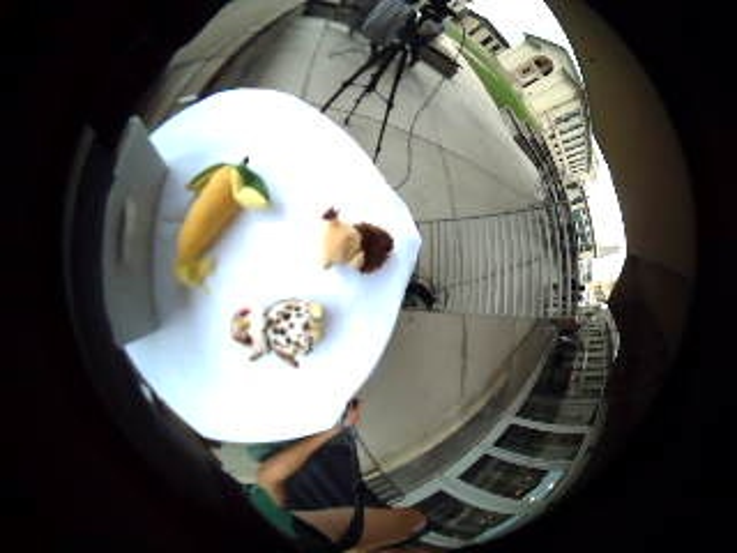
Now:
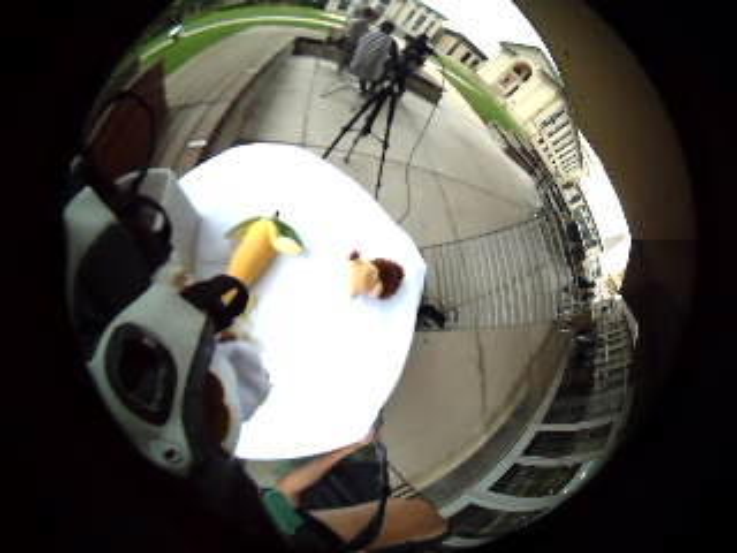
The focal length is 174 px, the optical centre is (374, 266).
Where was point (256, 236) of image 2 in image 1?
[217, 185]
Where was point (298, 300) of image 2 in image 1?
[261, 266]
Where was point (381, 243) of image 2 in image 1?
[370, 204]
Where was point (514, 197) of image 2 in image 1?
[517, 184]
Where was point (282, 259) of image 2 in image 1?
[245, 214]
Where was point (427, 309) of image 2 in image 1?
[415, 288]
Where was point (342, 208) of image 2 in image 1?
[326, 159]
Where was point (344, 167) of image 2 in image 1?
[341, 124]
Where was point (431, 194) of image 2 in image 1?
[434, 168]
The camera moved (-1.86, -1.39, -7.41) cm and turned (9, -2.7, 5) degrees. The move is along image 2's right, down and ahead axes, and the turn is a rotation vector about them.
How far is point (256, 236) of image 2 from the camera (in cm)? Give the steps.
Match in image 1: (217, 185)
Lens distortion: too large to triangulate
Depth by eye ≈ 29.4 cm
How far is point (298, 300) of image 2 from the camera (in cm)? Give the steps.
Match in image 1: (261, 266)
Lens distortion: too large to triangulate
Depth by eye ≈ 34.7 cm
